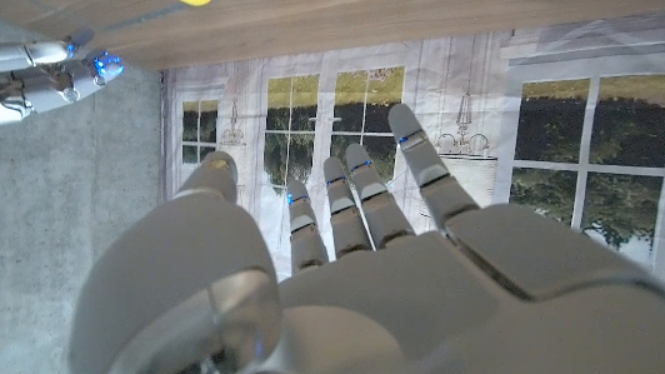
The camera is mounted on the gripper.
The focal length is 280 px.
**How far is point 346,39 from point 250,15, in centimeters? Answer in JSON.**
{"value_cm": 19.6}

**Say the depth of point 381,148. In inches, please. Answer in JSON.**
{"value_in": 23.4}

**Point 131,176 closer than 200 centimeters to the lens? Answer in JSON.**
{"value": true}

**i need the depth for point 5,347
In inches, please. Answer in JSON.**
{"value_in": 25.4}

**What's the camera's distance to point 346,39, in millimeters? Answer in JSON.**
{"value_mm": 578}

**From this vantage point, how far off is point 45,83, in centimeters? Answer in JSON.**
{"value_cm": 25.6}

